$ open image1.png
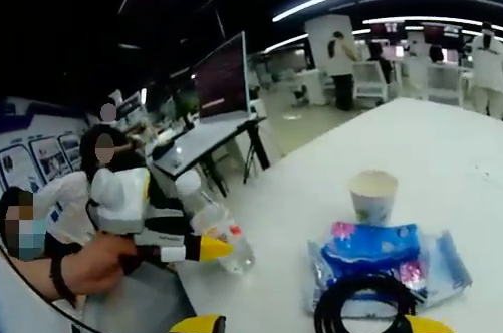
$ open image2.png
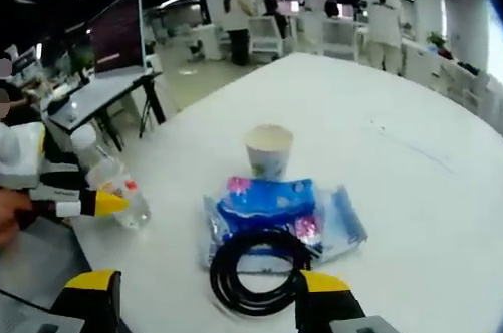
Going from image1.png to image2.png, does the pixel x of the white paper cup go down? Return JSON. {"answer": "yes"}
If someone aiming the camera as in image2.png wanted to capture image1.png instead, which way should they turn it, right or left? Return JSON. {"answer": "left"}
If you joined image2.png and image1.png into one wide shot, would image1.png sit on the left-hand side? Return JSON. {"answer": "yes"}
